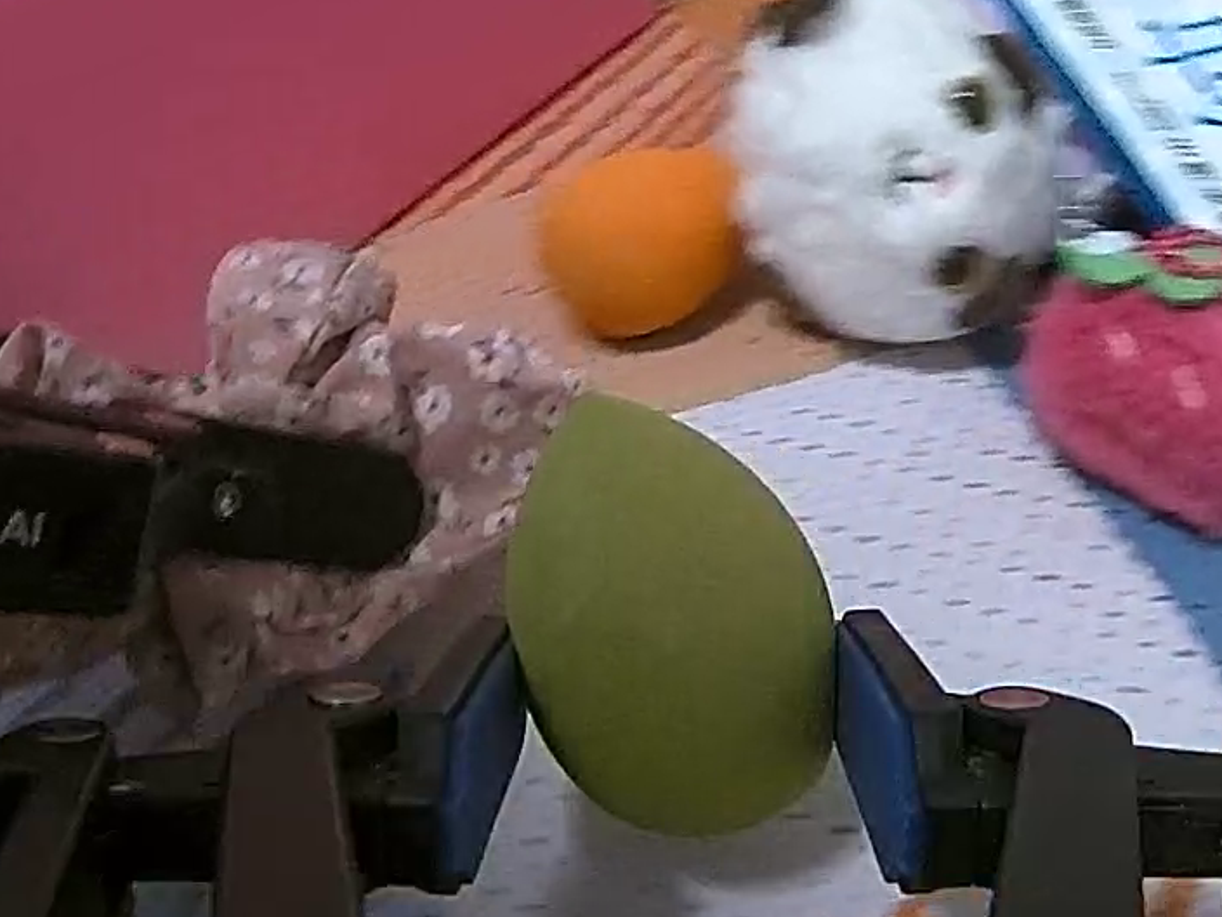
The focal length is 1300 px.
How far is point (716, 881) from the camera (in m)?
0.170
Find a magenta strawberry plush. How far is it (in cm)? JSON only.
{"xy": [1189, 369], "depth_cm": 20.3}
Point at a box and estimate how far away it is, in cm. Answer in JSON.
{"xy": [254, 0], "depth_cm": 29.4}
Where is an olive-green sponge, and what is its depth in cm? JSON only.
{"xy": [669, 596], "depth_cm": 13.1}
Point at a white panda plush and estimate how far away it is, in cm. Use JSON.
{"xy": [889, 143], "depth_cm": 23.9}
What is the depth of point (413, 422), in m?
0.198
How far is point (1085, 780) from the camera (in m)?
0.086
